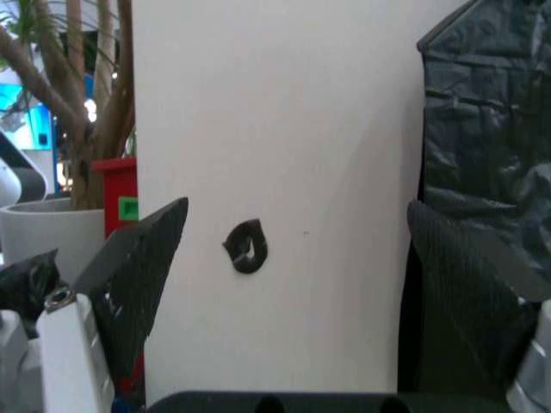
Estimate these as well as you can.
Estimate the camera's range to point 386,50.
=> 40.4 cm
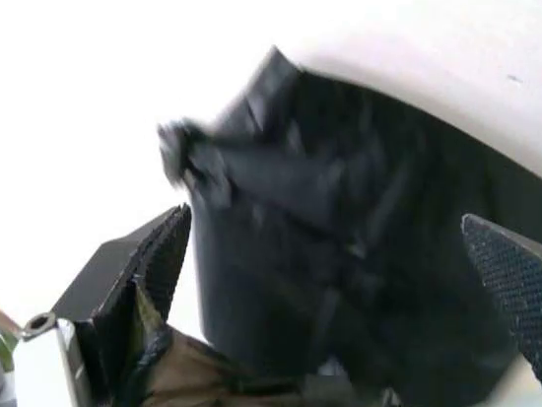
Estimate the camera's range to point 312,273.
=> 38.8 cm
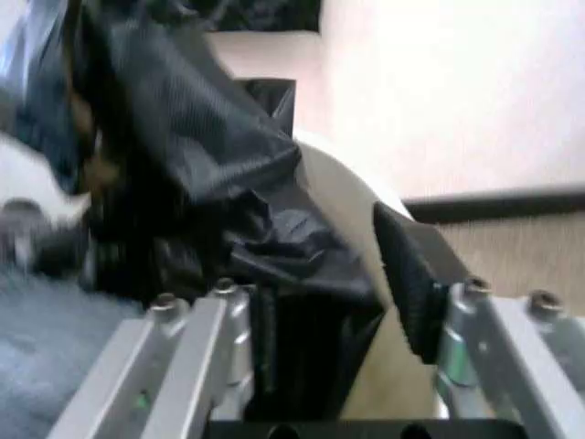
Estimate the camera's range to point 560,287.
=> 49.6 cm
